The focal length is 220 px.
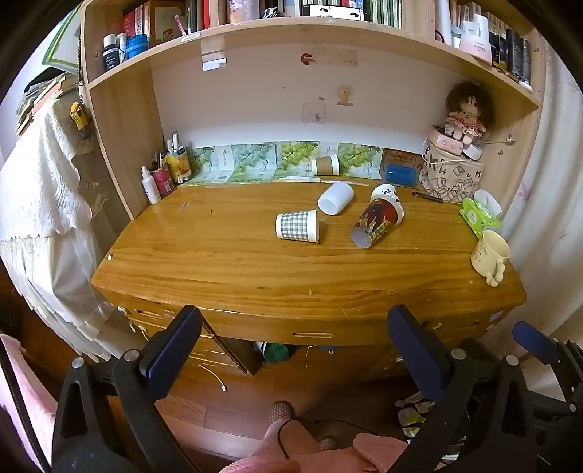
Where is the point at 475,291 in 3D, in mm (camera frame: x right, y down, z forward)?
(404, 107, 363)

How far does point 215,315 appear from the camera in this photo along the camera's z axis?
1.266ft

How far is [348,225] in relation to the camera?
0.53 metres

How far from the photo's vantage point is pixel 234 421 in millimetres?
733

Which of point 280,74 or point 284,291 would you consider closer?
point 284,291

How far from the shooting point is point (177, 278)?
1.374 ft

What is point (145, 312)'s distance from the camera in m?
0.45

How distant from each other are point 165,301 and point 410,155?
0.83m

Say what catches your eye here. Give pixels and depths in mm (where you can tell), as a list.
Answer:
- pen [427, 197]: 609 mm
- green tissue pack [479, 215]: 459 mm
- cream mug [490, 253]
- black-and-white cup [388, 193]
- red picture cup [375, 220]: 439 mm
- blue box [401, 175]: 637 mm

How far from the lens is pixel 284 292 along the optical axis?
0.40 m

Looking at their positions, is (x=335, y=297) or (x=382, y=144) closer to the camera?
(x=335, y=297)

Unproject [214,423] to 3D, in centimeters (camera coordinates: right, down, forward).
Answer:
(-34.6, 80.9, 71.5)

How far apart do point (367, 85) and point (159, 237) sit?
0.73 meters

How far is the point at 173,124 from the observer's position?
63.6 cm

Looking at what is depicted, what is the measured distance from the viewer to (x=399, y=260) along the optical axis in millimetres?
439

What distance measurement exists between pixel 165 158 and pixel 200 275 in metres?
0.43

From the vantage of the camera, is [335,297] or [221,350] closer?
[335,297]

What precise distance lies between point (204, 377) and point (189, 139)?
3.383ft
